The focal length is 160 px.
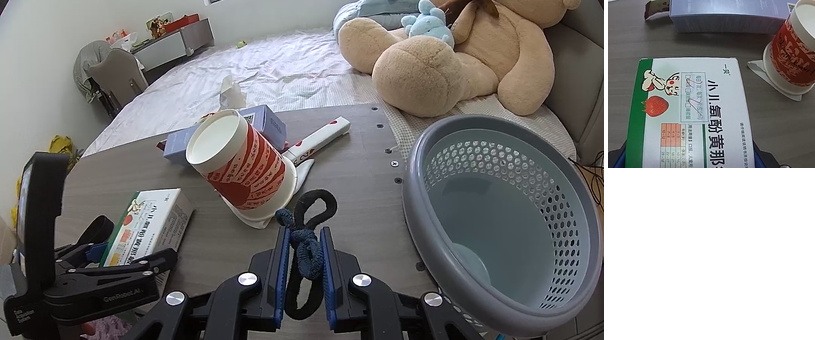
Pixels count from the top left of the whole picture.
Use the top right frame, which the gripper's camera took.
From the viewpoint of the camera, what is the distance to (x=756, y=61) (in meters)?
0.173

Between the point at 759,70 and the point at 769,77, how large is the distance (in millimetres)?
13

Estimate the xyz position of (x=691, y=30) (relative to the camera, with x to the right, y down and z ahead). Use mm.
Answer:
(-22, -64, 184)

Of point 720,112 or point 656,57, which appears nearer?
point 720,112

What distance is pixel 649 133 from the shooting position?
8.9cm

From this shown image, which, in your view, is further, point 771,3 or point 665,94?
point 771,3

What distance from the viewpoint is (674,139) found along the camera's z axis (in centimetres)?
8.9

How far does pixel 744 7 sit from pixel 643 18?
0.139 metres

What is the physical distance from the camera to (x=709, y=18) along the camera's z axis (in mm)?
155

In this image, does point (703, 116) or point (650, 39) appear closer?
point (703, 116)

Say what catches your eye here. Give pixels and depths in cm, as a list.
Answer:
- snack wrapper [656, 8]: 17.4 cm
- red paper cup [803, 55]: 11.3 cm
- long blue-grey box [730, 13]: 14.6 cm

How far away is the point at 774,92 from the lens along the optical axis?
6.41 inches

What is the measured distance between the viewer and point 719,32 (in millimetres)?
200

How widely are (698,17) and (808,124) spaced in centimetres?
16.0

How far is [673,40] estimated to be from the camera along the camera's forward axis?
7.10 inches

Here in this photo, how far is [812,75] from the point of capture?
0.126 m

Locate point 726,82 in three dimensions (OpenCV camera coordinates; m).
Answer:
(0.011, -0.001, 0.117)

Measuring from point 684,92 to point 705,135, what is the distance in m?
0.032
